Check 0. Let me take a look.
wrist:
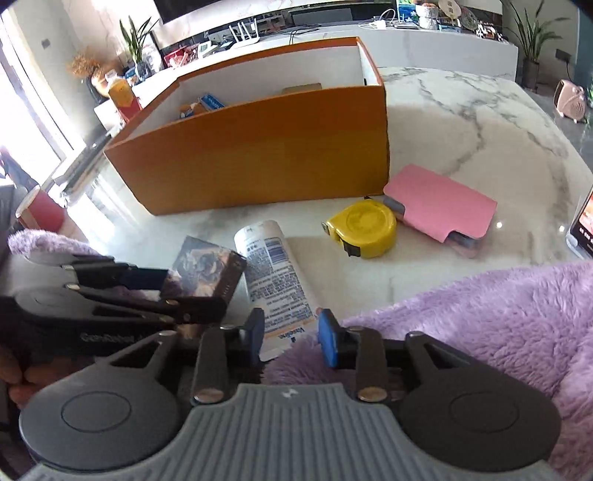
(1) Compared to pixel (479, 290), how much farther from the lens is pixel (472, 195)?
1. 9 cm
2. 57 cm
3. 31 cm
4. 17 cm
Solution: 1.
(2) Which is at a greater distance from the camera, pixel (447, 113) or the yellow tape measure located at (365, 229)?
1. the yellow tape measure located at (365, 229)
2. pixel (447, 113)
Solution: 2.
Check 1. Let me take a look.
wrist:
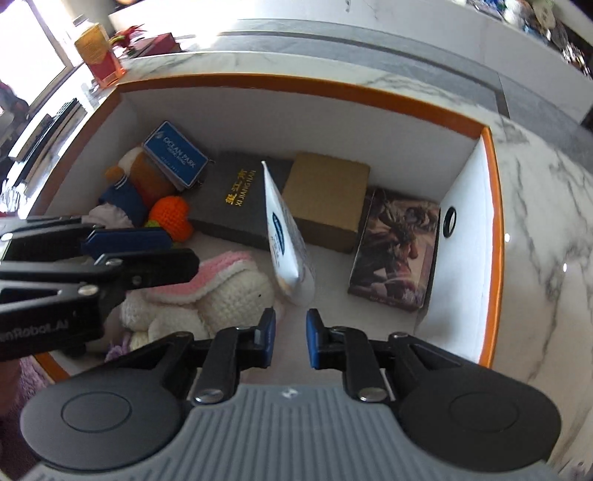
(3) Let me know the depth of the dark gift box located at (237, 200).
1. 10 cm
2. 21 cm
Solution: 2.
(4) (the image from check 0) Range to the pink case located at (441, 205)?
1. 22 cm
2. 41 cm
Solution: 1.
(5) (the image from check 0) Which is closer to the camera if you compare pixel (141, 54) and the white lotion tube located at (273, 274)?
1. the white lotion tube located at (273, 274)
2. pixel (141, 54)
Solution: 1.
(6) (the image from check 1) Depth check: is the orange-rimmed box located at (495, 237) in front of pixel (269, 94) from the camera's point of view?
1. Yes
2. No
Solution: 1.
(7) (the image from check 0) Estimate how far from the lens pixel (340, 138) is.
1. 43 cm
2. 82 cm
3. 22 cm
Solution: 3.
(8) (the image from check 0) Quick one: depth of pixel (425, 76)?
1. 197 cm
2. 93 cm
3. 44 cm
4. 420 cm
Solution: 3.
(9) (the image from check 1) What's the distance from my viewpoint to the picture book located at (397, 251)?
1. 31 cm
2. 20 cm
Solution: 2.
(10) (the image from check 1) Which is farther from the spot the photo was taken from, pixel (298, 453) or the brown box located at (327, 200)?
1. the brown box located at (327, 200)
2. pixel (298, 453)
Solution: 1.
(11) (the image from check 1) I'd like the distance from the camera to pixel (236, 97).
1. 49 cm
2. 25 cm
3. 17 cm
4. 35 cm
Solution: 3.
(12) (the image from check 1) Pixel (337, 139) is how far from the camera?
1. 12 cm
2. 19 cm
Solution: 2.
